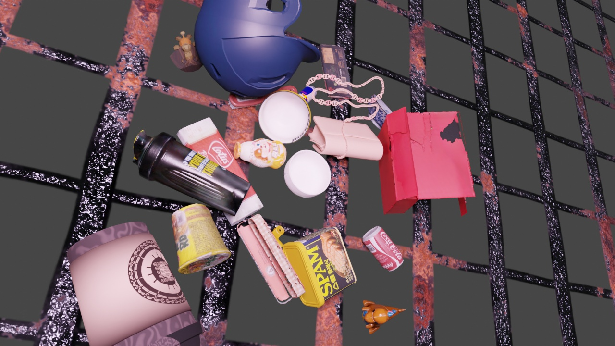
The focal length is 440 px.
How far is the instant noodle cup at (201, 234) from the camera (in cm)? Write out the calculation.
Edges: (180, 208), (208, 268)
Actual size parallel to the image plane ≈ 12.3 cm
Size in pixels = √((208 - 180)² + (268 - 208)²) = 66 px
Depth = focal length · actual size / size in pixels = 440 · 12.3 / 66 = 82.0 cm
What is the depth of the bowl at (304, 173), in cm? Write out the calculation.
Edges: (306, 149), (306, 198)
Actual size parallel to the image plane ≈ 10.8 cm
Size in pixels = 198 - 149 = 49 px
Depth = focal length · actual size / size in pixels = 440 · 10.8 / 49 = 97.0 cm
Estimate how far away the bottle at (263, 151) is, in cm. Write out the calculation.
Edges: (233, 148), (286, 157)
Actual size parallel to the image plane ≈ 11.4 cm
Size in pixels = √((286 - 233)² + (157 - 148)²) = 54 px
Depth = focal length · actual size / size in pixels = 440 · 11.4 / 54 = 92.9 cm
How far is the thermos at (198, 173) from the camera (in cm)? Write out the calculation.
Edges: (133, 144), (243, 199)
Actual size parallel to the image plane ≈ 23.2 cm
Size in pixels = √((243 - 133)² + (199 - 144)²) = 123 px
Depth = focal length · actual size / size in pixels = 440 · 23.2 / 123 = 83.0 cm
